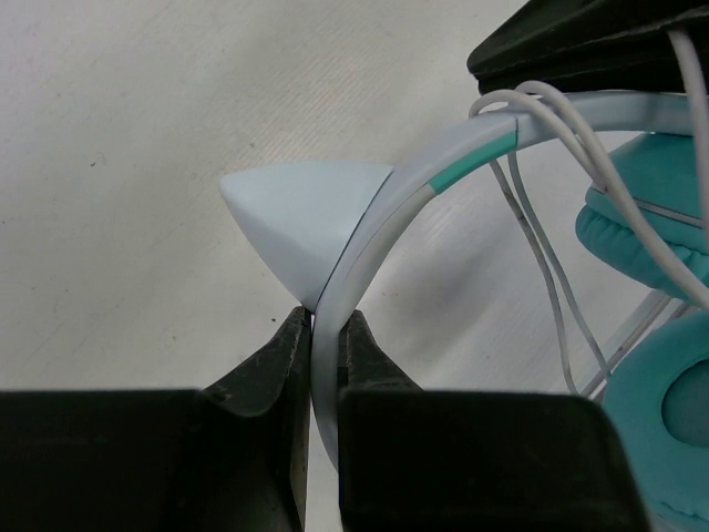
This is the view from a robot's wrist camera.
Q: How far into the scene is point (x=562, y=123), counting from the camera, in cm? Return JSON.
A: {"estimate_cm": 9.7}
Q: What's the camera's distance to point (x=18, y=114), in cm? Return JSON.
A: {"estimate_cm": 24.9}
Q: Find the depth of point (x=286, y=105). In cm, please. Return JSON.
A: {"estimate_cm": 27.7}
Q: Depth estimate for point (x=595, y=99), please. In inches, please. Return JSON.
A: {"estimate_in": 3.9}
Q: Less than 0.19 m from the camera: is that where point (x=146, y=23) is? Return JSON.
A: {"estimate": false}
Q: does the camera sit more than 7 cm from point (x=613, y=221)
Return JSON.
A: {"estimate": true}
